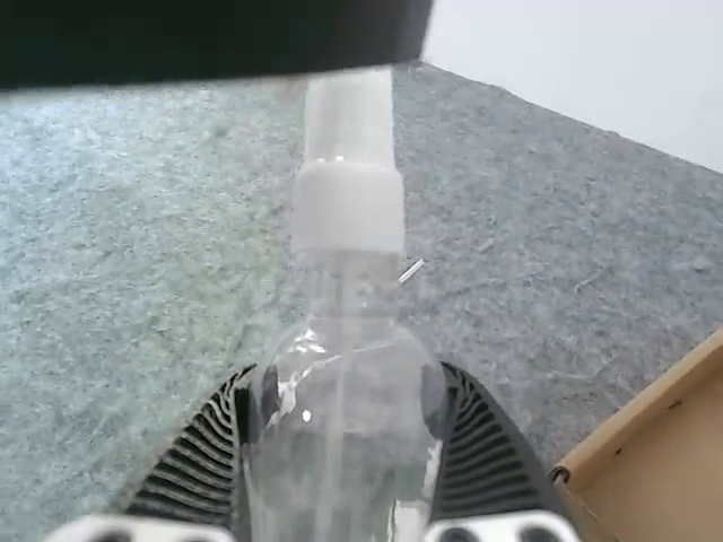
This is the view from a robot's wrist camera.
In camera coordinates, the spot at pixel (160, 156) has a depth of 0.344m.
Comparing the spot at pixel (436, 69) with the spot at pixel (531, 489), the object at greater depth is the spot at pixel (436, 69).
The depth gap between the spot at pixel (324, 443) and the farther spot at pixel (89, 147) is 0.241m.
